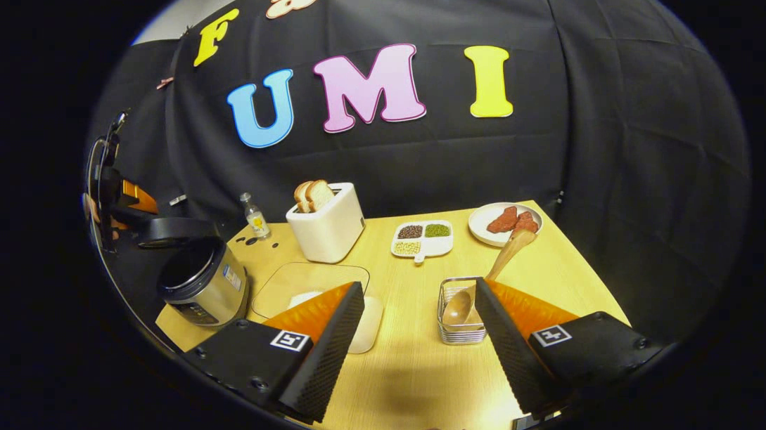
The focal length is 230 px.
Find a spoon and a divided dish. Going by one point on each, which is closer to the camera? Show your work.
Spoon: at (457, 308), depth ≈ 28.4 cm
Divided dish: at (422, 239), depth ≈ 55.6 cm
Depths: 28.4 < 55.6
Closer: spoon
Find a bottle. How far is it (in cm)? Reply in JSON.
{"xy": [253, 215], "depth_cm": 60.1}
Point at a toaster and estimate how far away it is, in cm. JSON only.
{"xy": [326, 225], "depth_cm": 47.7}
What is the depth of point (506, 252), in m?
0.282
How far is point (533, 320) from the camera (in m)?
0.077
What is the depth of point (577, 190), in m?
0.767
